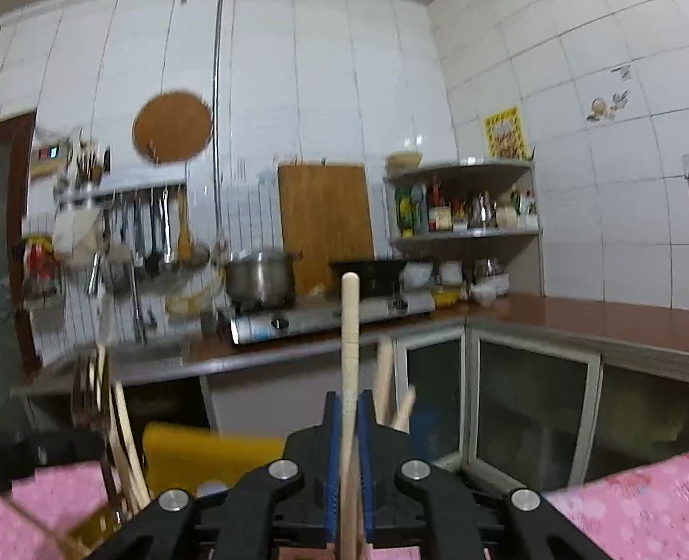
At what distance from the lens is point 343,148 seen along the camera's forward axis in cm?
167.0

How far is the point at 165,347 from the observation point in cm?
110.5

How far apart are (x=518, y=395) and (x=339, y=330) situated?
642 millimetres

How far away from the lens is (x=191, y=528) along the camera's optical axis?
0.056 metres

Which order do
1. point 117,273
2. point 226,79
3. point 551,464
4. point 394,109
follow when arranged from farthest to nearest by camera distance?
point 394,109, point 226,79, point 117,273, point 551,464

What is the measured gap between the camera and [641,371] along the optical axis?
0.614 m

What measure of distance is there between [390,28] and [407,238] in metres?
1.351

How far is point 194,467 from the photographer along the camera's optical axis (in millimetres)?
158

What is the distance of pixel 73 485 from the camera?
0.303 m

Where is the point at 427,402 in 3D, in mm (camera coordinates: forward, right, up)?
(1197, 297, -436)

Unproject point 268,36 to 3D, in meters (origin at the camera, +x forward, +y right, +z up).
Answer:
(1.491, -0.385, 1.261)

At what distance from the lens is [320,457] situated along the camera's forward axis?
8.2cm

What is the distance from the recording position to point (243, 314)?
1.076 m

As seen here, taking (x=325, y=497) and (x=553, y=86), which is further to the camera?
(x=553, y=86)

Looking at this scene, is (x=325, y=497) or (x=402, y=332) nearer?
(x=325, y=497)

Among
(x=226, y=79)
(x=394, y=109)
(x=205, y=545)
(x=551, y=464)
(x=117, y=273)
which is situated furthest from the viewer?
(x=394, y=109)

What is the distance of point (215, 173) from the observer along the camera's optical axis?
141.7 centimetres

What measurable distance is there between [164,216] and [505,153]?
1618 mm

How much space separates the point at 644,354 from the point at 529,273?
1006 millimetres

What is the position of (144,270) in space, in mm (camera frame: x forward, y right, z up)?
(1224, -768, 49)

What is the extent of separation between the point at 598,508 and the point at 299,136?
1.683 meters

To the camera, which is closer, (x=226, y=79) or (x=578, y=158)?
(x=578, y=158)

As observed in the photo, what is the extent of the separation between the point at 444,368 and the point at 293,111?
1.318 meters
